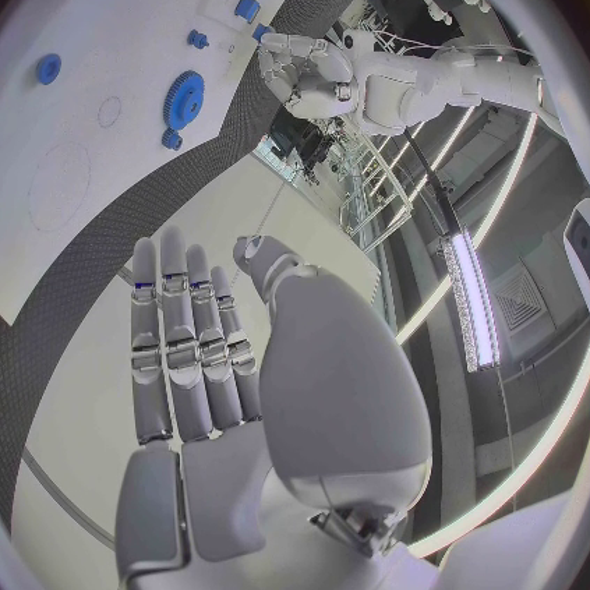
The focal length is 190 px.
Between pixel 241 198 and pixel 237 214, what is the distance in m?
0.090

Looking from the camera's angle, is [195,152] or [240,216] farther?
[240,216]

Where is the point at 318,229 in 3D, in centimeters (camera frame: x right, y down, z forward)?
(17.9, -39.1, 137.8)

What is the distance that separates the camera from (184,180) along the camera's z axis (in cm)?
30.7

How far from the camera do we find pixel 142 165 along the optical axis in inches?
6.45

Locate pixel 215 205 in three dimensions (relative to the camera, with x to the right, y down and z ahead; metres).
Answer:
(-0.507, -0.471, 1.108)

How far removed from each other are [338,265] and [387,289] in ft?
5.310

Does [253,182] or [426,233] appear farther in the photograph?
[426,233]

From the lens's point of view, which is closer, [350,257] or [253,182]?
[253,182]

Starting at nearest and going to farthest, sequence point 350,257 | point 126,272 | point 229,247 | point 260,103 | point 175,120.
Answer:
point 175,120, point 260,103, point 126,272, point 229,247, point 350,257

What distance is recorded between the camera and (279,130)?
1607 mm

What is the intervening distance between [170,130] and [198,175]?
20.0 centimetres

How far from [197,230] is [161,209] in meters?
0.906

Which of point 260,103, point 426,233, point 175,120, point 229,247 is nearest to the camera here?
point 175,120

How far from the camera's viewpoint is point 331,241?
4.658ft

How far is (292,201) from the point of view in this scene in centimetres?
129.6

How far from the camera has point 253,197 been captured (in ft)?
3.945

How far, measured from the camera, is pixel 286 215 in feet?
4.269

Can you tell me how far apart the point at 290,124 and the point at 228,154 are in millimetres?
1551

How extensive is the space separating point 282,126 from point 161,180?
1.806 meters

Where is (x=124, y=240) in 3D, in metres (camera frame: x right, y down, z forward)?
(-0.253, -0.070, 0.207)

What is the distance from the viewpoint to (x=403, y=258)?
108.90 inches

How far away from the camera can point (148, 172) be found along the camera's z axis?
0.601 ft
